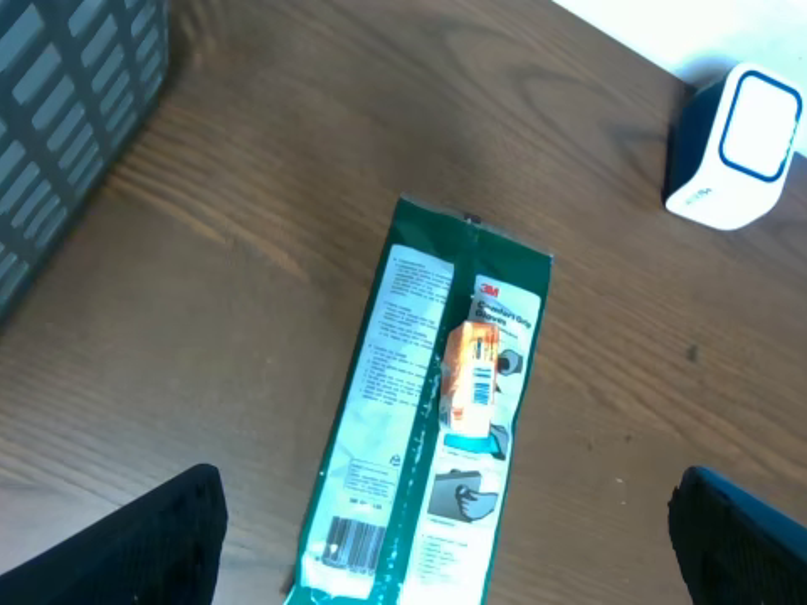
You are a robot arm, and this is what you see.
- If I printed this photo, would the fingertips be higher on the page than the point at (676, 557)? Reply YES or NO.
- YES.
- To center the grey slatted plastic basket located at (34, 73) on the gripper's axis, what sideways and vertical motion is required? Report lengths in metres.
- Left 0.157 m, up 0.060 m.
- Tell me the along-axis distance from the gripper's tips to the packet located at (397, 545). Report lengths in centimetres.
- 18.6 cm.
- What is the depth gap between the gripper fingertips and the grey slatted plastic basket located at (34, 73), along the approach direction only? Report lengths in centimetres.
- 15.5 cm.
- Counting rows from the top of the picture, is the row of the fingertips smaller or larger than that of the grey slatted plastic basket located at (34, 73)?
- Larger.
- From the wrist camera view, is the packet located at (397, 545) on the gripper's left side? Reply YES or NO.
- YES.
